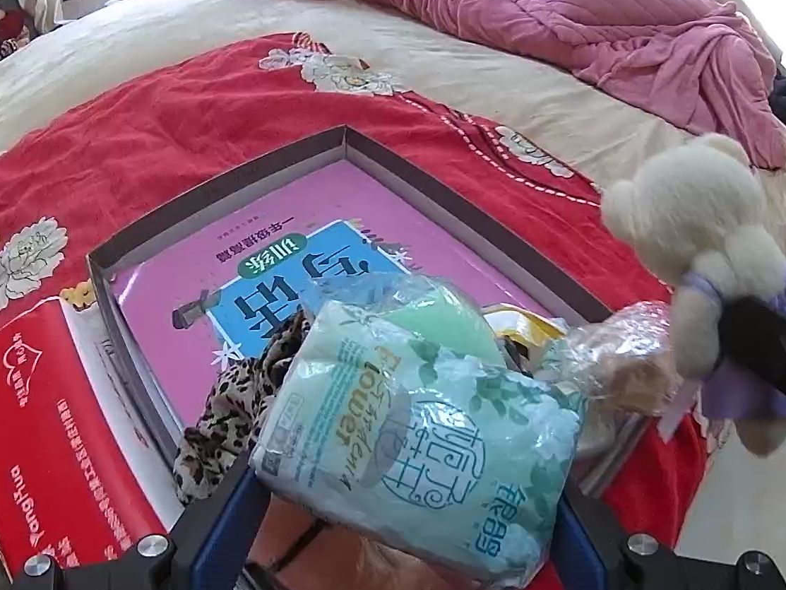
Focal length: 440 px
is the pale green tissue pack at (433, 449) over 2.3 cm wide Yes.
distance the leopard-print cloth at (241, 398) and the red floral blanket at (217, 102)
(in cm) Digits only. 36
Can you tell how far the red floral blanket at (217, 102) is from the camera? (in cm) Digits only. 37
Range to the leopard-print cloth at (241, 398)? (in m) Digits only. 0.15
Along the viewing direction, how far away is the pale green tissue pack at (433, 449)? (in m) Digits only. 0.09
